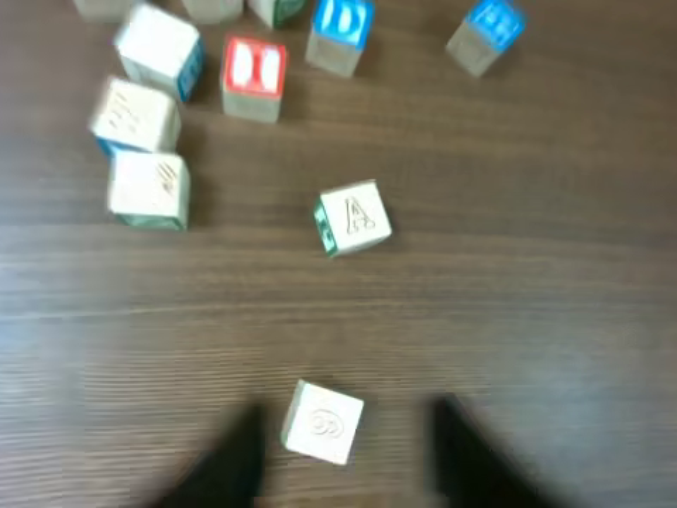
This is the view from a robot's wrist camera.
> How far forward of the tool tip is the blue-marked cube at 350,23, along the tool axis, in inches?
about 8 inches
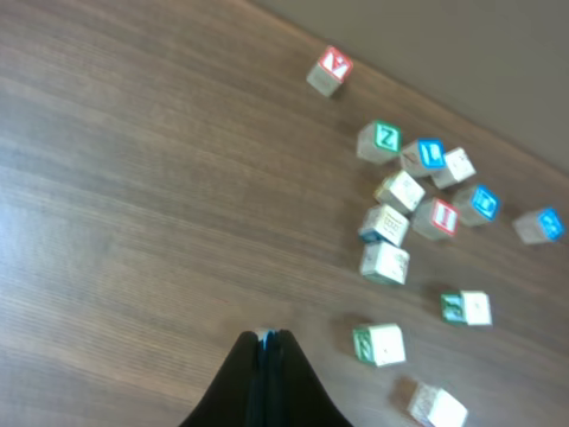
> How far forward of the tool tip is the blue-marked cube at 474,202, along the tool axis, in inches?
about 11 inches
